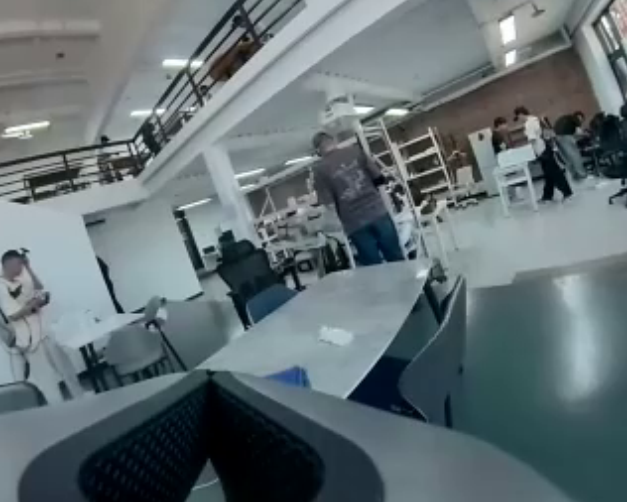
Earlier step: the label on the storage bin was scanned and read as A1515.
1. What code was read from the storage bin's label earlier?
A1515
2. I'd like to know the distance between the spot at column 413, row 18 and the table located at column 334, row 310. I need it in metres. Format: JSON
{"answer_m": 3.14}
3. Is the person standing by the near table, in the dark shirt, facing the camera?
No, their back is turned.
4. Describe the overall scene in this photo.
The photo shows a large indoor workspace, seen at a tilt, with tables, chairs and shelving. Several people are standing around the room, including one in a dark shirt and blue jeans with their back to the camera. A railed upper level runs along the upper left, and there is a brick wall at the back.
